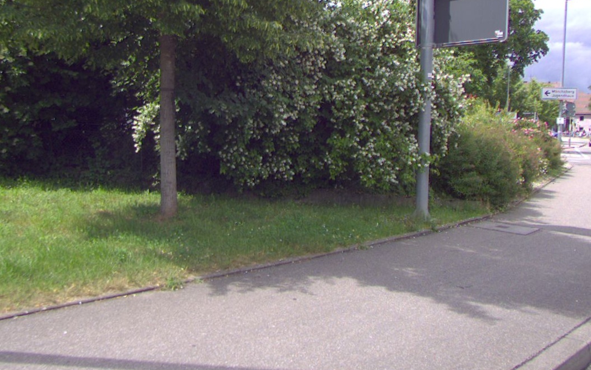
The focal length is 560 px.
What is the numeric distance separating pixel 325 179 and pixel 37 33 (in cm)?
645

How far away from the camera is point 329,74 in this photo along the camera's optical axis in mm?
10127

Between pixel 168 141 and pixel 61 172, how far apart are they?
3.19 meters

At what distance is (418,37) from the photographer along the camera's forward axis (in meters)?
9.44

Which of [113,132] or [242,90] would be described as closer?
[242,90]

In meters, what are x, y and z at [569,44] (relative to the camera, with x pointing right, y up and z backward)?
(13.53, 6.83, -30.26)

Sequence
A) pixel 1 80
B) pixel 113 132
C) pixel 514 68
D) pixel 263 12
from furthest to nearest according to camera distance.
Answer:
pixel 514 68 → pixel 113 132 → pixel 1 80 → pixel 263 12

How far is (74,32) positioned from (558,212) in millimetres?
9252

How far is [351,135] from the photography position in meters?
9.68

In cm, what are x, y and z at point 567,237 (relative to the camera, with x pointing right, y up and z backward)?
(371, -67, -861)

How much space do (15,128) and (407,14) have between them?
328 inches

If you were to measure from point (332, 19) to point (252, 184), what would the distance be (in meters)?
3.34

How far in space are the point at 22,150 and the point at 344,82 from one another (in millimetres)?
6505

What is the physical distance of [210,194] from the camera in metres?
10.7

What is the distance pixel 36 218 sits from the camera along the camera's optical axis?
6734 millimetres

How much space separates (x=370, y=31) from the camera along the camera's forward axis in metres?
9.99

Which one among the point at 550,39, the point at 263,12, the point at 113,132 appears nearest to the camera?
the point at 263,12

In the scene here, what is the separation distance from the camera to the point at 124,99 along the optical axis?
37.3 feet

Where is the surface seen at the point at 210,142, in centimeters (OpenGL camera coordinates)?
(-157, 74, -1014)

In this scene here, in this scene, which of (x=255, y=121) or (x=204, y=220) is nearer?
(x=204, y=220)

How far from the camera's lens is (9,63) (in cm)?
958

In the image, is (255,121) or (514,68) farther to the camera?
(514,68)

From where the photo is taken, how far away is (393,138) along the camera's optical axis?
9465 mm
